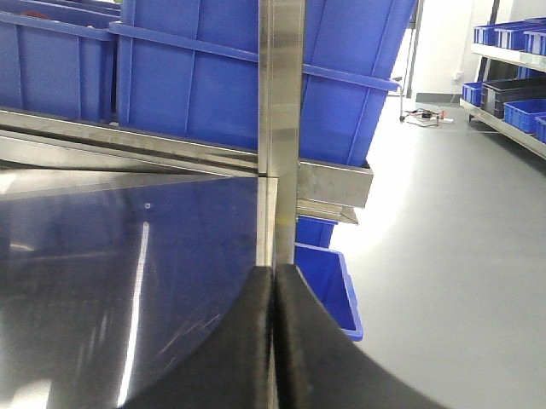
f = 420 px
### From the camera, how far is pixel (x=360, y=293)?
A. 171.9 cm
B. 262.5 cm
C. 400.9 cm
A

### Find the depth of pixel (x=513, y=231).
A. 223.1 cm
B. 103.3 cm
A

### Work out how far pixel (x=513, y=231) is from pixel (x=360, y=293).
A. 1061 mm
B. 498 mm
A

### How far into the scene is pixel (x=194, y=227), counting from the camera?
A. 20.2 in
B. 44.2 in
A

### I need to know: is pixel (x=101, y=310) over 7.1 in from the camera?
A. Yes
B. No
A

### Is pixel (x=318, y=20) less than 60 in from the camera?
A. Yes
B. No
A

